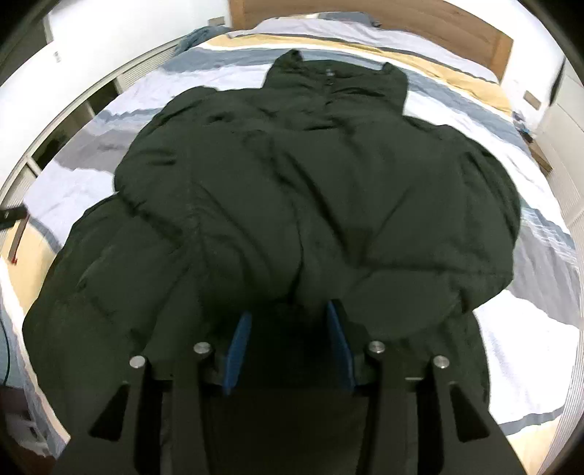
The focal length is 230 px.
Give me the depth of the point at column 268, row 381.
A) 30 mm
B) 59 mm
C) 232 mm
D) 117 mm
D) 117 mm
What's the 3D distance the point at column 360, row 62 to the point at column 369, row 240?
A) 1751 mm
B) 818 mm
B) 818 mm
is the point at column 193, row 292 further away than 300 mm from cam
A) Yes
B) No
B) No
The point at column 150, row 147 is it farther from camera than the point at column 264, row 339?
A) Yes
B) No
A) Yes
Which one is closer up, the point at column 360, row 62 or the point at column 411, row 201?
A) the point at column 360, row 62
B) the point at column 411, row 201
B) the point at column 411, row 201
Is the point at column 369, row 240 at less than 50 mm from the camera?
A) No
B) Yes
A) No
